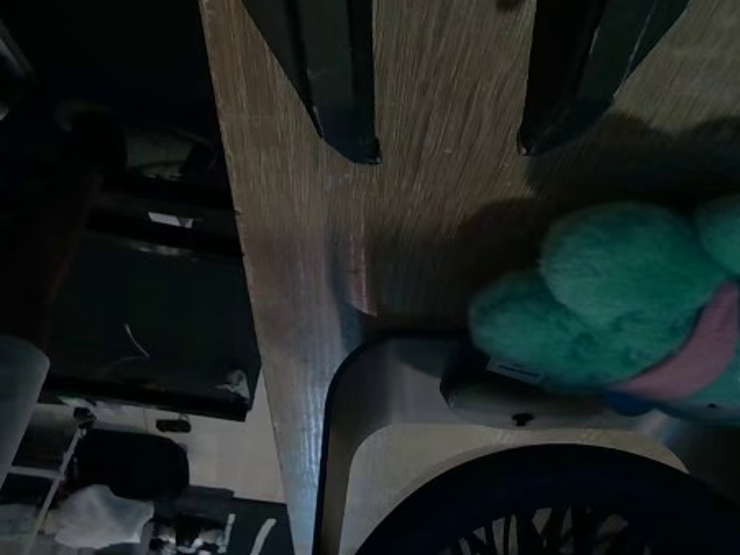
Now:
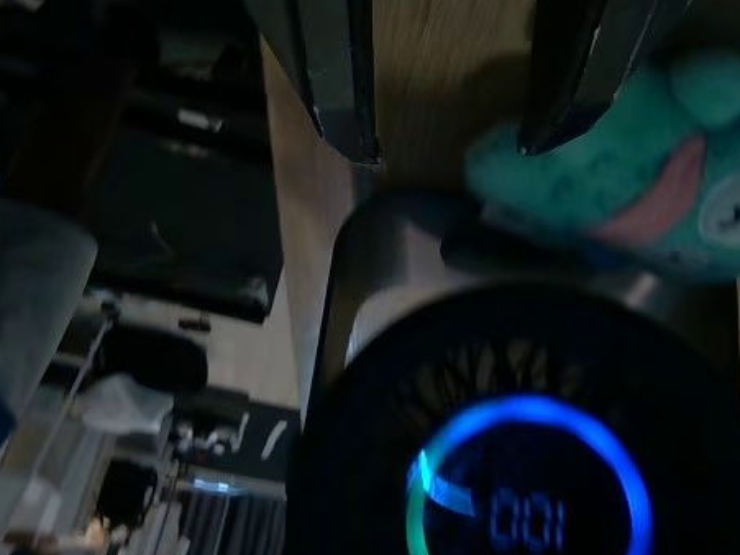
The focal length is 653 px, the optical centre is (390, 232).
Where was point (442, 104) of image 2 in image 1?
[437, 250]
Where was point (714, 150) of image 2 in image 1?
out of view
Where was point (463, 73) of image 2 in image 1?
[459, 220]
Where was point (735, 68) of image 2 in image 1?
out of view
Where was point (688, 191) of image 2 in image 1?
[726, 346]
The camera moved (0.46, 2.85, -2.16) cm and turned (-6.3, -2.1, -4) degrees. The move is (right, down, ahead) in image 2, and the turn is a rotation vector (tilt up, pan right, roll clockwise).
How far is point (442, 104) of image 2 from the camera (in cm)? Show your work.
Same point in image 1: (437, 250)
Lens distortion: small
Corrected for the turn = (437, 250) rotated by (6.3, 2.1, 4) degrees = (462, 182)
Shift in y = 182 - 104 = 78 px
Pixels from centre = 182 - 232 = -50 px
Depth = (focal length × move down - pixels from centre × move ahead) / shift = (653 × 2.85 - (-50) × (-2.16)) / 78 = (1861.05 - 108) / 78 = 1753.05 / 78 = 22.5 cm
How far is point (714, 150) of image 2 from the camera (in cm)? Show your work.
Same point in image 1: out of view, so can't triangulate
Depth ≈ 17.8 cm
